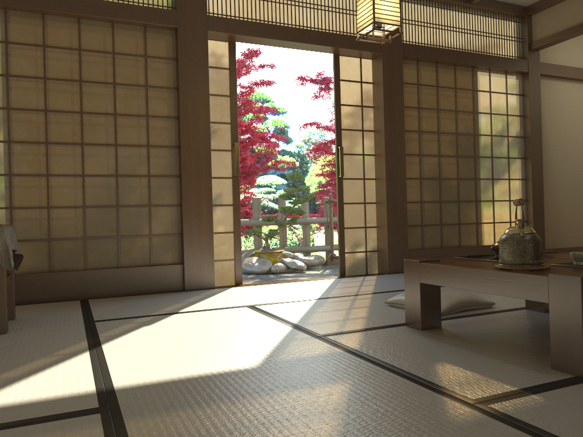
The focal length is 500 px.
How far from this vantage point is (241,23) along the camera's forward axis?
448cm

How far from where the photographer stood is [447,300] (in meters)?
2.98

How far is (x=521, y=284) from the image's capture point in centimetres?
196

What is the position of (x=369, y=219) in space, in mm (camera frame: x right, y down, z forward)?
(811, 15, 5230)

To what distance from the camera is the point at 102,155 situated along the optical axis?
160 inches

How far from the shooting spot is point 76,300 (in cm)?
394

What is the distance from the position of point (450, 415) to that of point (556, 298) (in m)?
0.69

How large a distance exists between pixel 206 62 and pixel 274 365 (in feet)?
10.2

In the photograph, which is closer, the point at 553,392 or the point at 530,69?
the point at 553,392

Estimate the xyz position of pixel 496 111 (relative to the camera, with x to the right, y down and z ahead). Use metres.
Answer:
(2.36, -1.24, 5.81)

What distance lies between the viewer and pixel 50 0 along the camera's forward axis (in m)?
3.85

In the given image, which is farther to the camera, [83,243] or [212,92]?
[212,92]

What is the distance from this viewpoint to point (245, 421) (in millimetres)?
1448

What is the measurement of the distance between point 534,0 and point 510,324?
15.3ft

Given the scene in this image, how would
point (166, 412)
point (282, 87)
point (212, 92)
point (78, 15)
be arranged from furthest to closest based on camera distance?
1. point (282, 87)
2. point (212, 92)
3. point (78, 15)
4. point (166, 412)

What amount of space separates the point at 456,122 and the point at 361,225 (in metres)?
1.61

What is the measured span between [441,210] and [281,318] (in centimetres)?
311

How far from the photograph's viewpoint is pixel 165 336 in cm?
256

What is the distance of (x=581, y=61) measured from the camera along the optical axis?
639 centimetres

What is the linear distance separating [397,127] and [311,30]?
1.29 m

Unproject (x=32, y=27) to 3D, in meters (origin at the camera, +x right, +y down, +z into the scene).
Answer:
(-1.99, -1.47, 3.88)

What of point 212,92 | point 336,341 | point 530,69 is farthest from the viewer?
point 530,69

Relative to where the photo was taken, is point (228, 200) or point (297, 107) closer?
point (228, 200)
